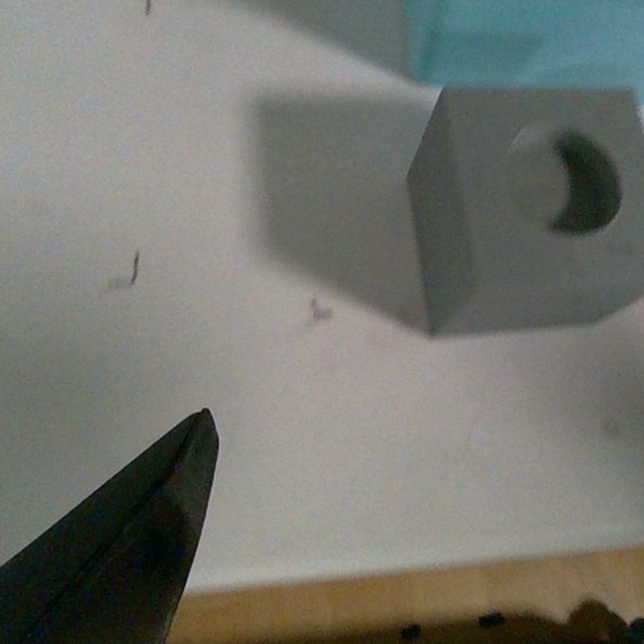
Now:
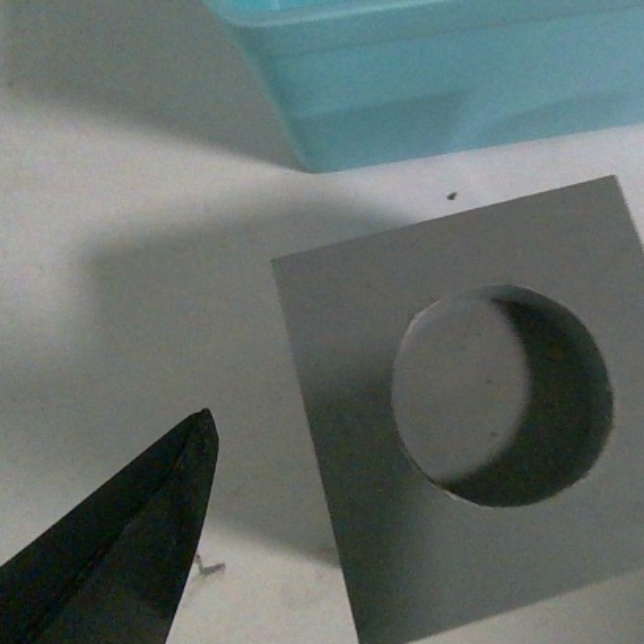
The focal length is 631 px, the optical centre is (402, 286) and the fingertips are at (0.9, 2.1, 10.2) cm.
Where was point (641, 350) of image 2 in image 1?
[640, 173]
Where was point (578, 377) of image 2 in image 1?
[595, 193]
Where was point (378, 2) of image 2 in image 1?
out of view
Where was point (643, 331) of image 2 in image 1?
[641, 164]
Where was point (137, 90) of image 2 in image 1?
[301, 2]
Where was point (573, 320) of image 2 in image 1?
[602, 154]
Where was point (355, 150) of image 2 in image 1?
[460, 67]
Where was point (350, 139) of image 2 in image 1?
[459, 57]
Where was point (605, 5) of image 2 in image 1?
out of view
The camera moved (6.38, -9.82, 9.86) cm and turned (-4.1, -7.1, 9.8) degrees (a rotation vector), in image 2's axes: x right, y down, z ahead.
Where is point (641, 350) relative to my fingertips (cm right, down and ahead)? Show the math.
Same point in image 1: (640, 173)
Lens distortion: small
Without the rotation = (640, 173) rotated by (4.1, 7.1, -9.8) degrees = (710, 69)
Disparity in y = 69 - 350 = -281 px
Pixels from centre = 69 - 286 = -217 px
Depth = (focal length × move down - pixels from centre × move ahead) / disparity = (631 × (-9.82) - (-217) × 9.86) / (-281) = (-6196.42 - (-2139.62)) / (-281) = -4056.8 / (-281) = 14.4 cm
Right of the camera = (x - centre x) × depth / focal length = (641 - 402) × 14.4 / 631 = 5.5 cm
Down from the camera = (y - centre y) × depth / focal length = (350 - 286) × 14.4 / 631 = 1.5 cm
Offset = (right, down, depth) - fingertips = (5.5, 1.5, 14.4) - (0.9, 2.1, 10.2) = (4.6, -0.6, 4.2) cm
Between the fingers? no
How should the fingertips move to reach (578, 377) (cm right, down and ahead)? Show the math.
Same point in image 1: (595, 193)
Lens distortion: small
Without the rotation = (595, 193) rotated by (4.1, 7.1, -9.8) degrees = (664, 100)
Disparity in y = 100 - 377 = -277 px
Pixels from centre = 100 - 286 = -186 px
Depth = (focal length × move down - pixels from centre × move ahead) / disparity = (631 × (-9.82) - (-186) × 9.86) / (-277) = (-6196.42 - (-1833.96)) / (-277) = -4362.46 / (-277) = 15.7 cm
Right of the camera = (x - centre x) × depth / focal length = (578 - 402) × 15.7 / 631 = 4.4 cm
Down from the camera = (y - centre y) × depth / focal length = (377 - 286) × 15.7 / 631 = 2.3 cm
Offset = (right, down, depth) - fingertips = (4.4, 2.3, 15.7) - (0.9, 2.1, 10.2) = (3.5, 0.2, 5.5) cm
Between the fingers? no
